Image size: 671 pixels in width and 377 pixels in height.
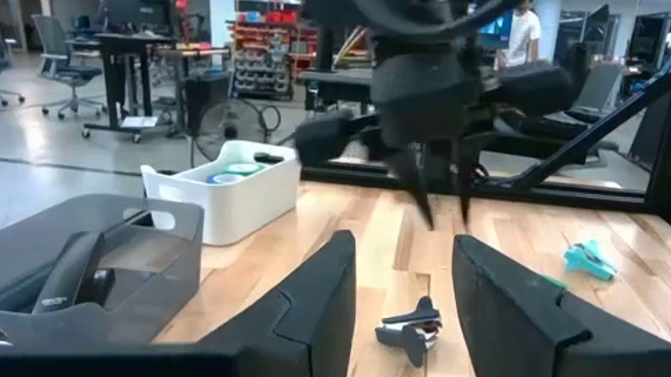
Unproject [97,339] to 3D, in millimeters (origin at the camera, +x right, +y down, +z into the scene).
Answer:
(-162, 103, 316)

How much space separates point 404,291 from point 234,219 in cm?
23.4

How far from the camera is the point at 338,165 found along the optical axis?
868mm

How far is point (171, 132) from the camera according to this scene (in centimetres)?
430.7

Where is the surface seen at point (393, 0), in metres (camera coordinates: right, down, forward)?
(0.027, -0.088, 0.205)

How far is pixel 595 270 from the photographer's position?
0.510 metres

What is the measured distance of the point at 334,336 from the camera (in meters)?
0.077

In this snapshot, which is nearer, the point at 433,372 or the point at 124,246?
the point at 433,372

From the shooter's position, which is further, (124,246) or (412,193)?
(124,246)

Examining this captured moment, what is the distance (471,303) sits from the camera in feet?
0.295

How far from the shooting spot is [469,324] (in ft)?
0.300

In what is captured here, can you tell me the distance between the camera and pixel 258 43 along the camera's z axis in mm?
4266

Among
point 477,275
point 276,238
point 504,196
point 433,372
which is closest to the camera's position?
point 477,275

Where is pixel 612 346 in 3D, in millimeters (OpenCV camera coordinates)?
(36, 20, 55)

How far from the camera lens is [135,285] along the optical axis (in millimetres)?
467

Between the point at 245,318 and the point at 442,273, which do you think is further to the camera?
the point at 442,273

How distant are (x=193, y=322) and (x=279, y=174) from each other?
0.279m

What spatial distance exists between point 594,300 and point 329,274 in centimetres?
48.2

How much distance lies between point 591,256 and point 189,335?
460 mm

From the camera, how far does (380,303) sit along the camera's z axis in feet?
1.471

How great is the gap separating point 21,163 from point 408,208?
12.675 feet

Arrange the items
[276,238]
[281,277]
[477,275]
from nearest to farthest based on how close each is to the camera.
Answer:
[477,275] < [281,277] < [276,238]

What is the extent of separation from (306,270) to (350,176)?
743 mm
